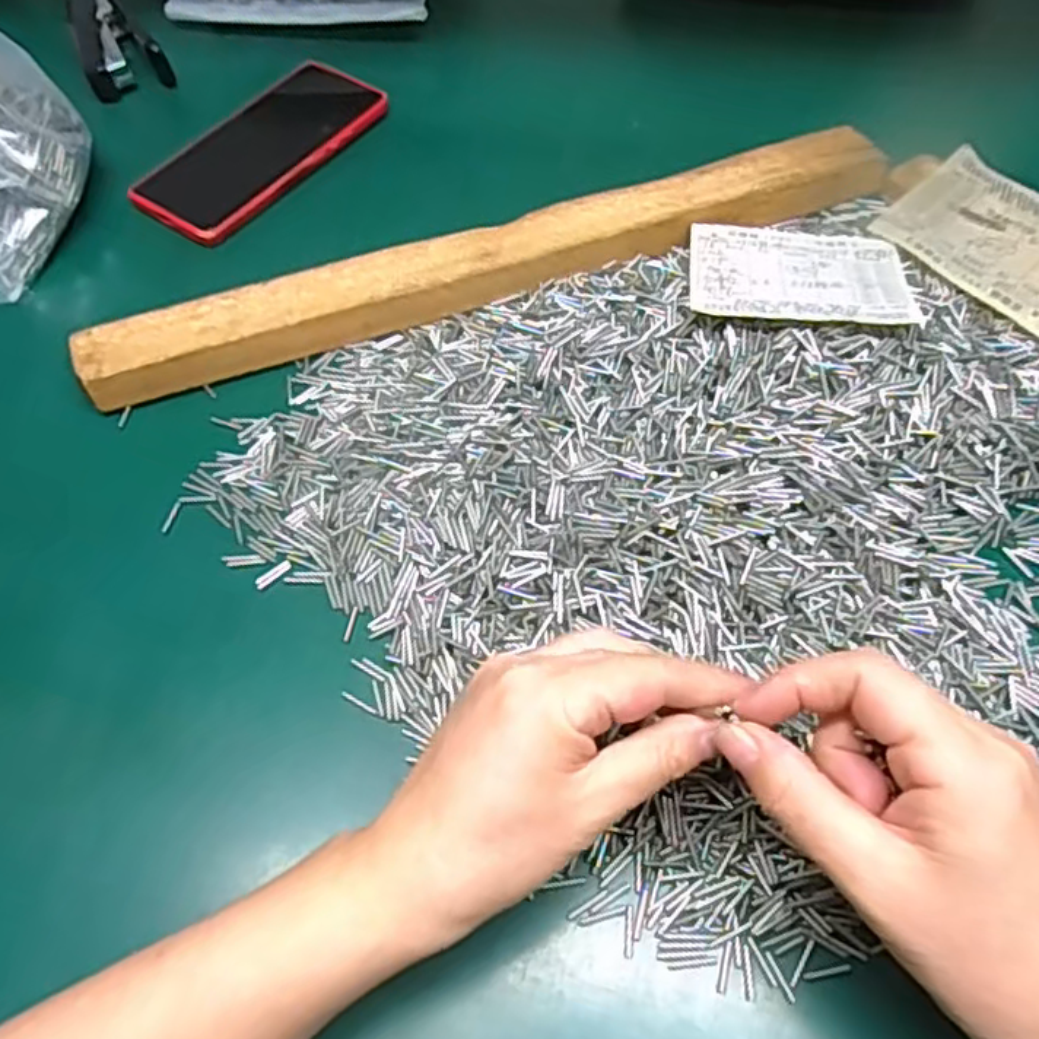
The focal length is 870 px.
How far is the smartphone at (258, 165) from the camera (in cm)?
55.3
